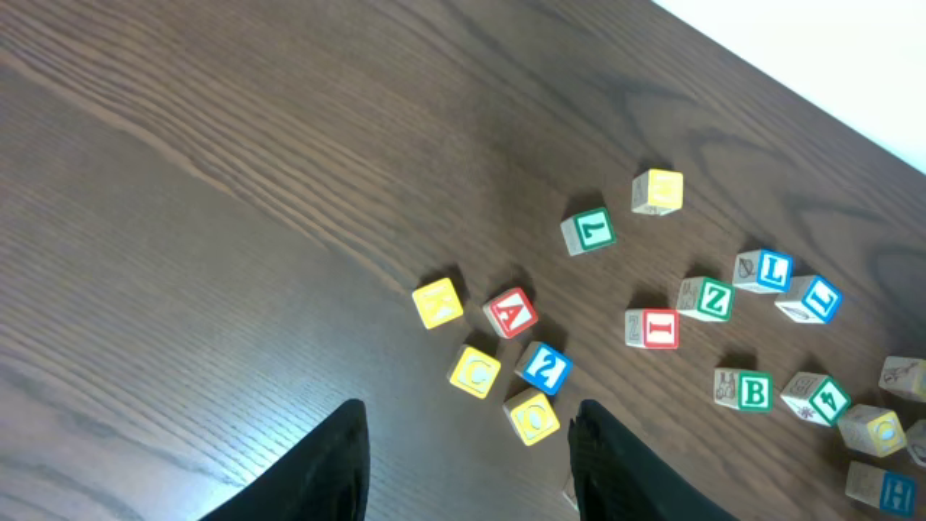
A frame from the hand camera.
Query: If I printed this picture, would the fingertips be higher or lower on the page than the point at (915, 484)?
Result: Higher.
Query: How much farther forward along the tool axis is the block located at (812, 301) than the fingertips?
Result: 26.6 cm.
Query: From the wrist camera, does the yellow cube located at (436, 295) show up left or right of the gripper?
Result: Left.
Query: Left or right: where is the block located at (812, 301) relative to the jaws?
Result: Right.
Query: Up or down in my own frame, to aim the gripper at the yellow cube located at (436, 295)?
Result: Down.
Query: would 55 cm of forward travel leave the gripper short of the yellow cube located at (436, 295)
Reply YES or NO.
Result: NO.
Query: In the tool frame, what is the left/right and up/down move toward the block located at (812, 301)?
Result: Right 29.1 cm / down 13.0 cm.
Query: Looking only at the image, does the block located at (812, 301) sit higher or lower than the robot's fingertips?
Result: Higher.
